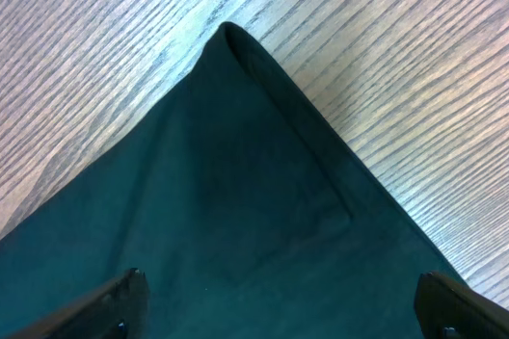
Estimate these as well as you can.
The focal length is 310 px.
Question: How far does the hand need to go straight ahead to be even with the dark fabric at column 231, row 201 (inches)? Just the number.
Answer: 5.1

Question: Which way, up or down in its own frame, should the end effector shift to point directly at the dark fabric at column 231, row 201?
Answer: down

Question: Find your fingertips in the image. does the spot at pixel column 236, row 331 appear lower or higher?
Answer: lower

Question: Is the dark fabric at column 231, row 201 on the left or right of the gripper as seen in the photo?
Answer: left

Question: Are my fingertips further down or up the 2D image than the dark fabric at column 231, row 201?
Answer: down

